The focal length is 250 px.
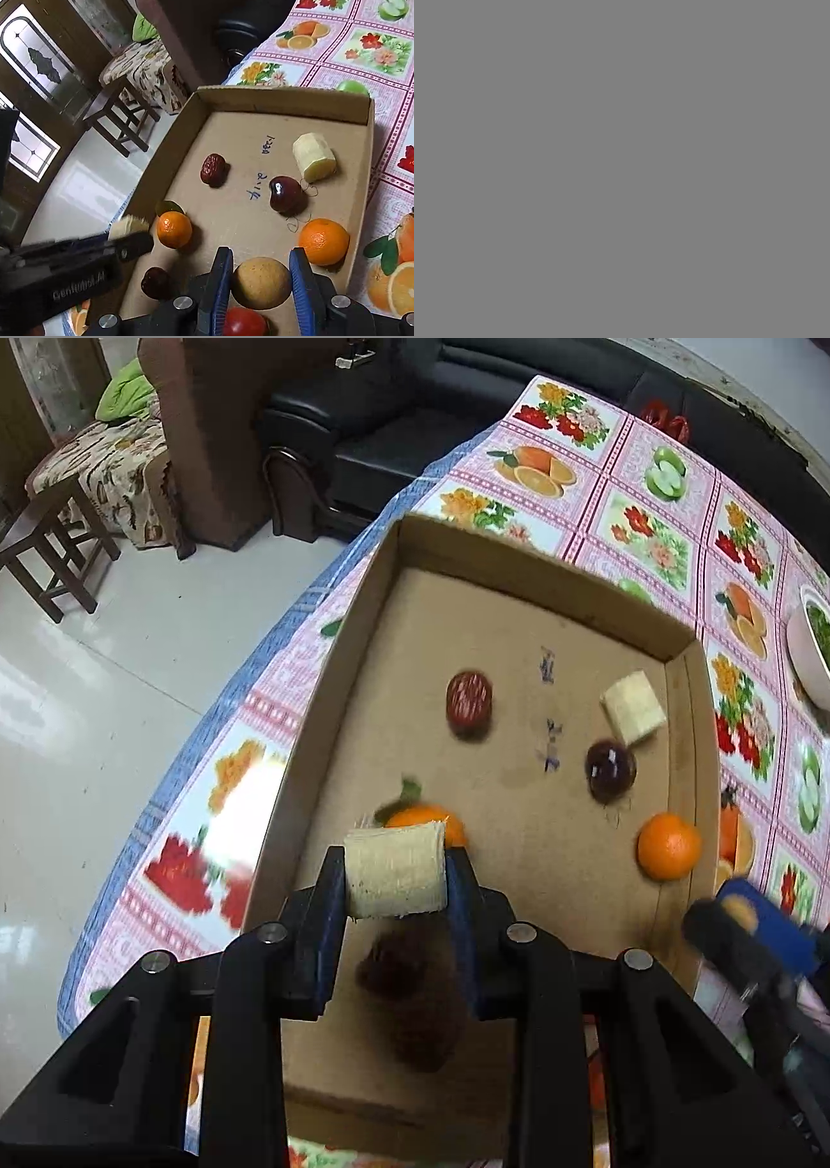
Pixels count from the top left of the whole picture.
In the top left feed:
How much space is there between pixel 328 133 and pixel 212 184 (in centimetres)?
12.7

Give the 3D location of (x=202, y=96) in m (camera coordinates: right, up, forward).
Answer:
(-0.008, 0.089, 0.305)

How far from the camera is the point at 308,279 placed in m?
0.085

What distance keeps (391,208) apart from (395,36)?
265 mm

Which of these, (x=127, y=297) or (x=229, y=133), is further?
(x=229, y=133)

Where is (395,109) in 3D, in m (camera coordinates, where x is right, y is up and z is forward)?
(0.190, 0.067, 0.204)

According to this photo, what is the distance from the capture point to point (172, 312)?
0.074m

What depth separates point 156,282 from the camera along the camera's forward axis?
0.668 ft

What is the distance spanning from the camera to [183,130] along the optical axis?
29.9cm

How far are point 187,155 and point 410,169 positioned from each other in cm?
23.8

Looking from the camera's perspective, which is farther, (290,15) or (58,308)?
(290,15)

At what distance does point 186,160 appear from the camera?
0.969 ft

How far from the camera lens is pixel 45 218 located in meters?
2.331

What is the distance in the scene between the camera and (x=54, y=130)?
254.8cm

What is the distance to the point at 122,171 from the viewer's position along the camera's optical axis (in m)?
1.871

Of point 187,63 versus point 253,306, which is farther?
point 187,63

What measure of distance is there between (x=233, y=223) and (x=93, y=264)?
0.140 meters
